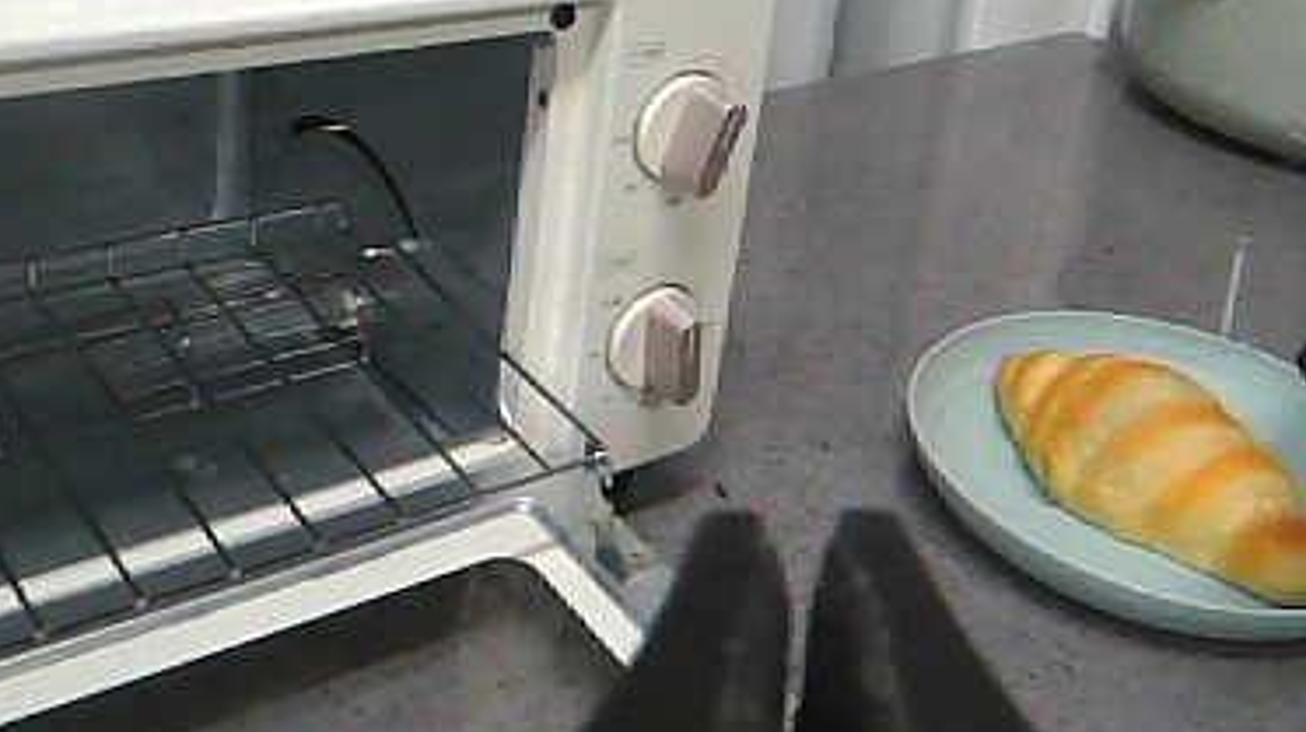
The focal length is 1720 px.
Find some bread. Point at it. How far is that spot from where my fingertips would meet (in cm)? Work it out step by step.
Where the fingertips would meet: pixel (801, 637), depth ≈ 11.6 cm
Bread: pixel (1122, 436), depth ≈ 62.6 cm
Ahead = object depth − fingertip depth = 62.6 − 11.6 = 51.0 cm
Right of the fingertips ≈ 11.4 cm
Down from the fingertips ≈ 7.2 cm
Straight-line distance = √(ahead² + right² + down²) = √(51.0² + 11.4² + 7.2²) = 52.8 cm
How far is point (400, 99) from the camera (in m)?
0.59
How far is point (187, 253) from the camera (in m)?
0.63
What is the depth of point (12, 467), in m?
0.50
